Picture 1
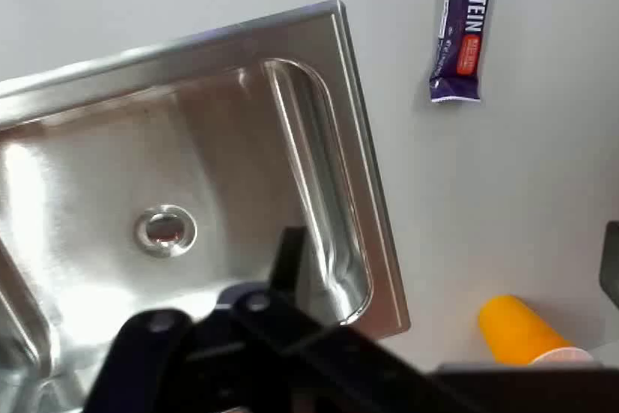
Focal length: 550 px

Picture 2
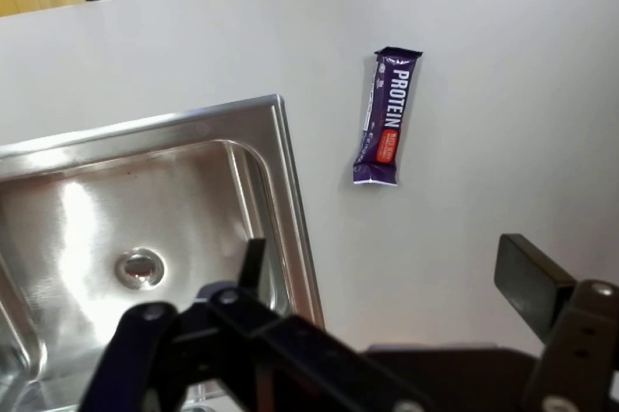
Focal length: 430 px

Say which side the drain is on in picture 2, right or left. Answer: left
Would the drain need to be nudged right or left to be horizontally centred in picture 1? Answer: right
